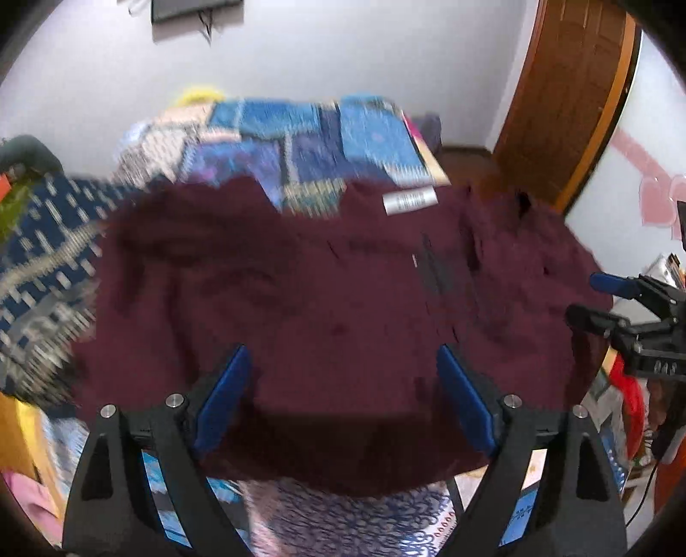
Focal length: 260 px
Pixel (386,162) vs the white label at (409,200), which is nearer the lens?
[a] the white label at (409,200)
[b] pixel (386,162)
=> a
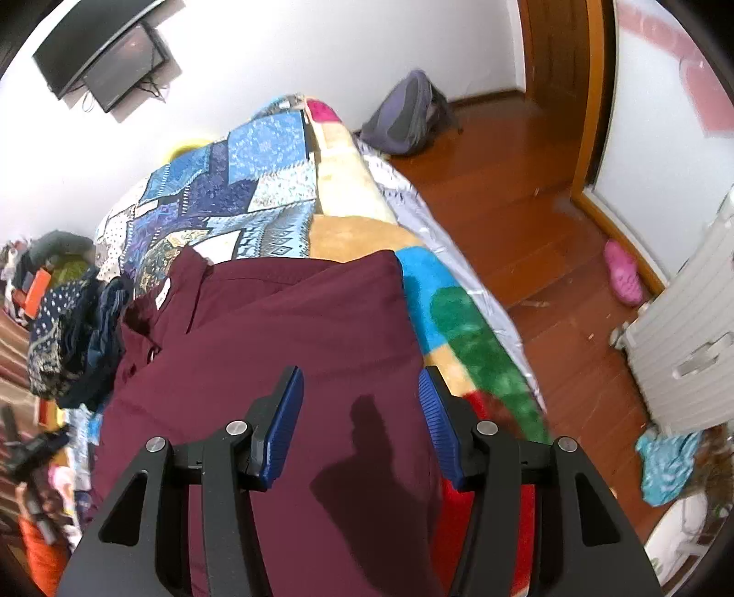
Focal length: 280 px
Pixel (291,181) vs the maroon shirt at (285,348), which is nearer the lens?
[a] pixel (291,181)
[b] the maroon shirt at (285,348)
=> b
